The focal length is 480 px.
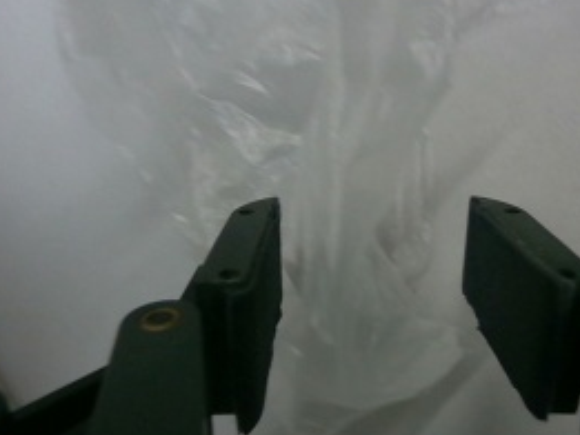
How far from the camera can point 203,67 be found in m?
0.16

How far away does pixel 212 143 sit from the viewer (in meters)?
0.15

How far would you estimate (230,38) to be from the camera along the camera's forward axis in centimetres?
15.7

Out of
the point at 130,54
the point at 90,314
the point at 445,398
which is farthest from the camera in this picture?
the point at 130,54

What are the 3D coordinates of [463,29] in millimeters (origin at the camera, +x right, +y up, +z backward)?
(54, 58, -143)

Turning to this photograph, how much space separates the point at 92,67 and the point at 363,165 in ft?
0.32

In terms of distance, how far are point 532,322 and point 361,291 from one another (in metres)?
0.06

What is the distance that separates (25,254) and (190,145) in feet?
0.19

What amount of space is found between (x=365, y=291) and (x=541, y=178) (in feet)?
0.19

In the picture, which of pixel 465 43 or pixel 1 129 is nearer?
pixel 465 43

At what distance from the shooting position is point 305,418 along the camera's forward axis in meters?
0.12

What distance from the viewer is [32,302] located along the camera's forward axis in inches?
5.69

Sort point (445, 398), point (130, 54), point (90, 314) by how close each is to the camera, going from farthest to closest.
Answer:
point (130, 54) → point (90, 314) → point (445, 398)

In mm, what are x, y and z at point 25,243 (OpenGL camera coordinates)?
(-77, -7, -150)

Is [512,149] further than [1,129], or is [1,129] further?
[1,129]

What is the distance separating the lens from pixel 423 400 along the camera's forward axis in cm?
11.8

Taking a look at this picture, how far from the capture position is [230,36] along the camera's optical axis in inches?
6.19

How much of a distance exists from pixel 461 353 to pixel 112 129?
122 mm

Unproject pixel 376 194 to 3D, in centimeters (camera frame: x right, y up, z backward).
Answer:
(2.5, 0.7, -13.4)

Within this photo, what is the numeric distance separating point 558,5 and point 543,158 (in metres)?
0.05

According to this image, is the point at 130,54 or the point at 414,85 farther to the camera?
the point at 130,54

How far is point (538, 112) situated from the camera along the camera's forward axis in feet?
0.43

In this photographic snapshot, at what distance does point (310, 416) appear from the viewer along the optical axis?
0.12 meters
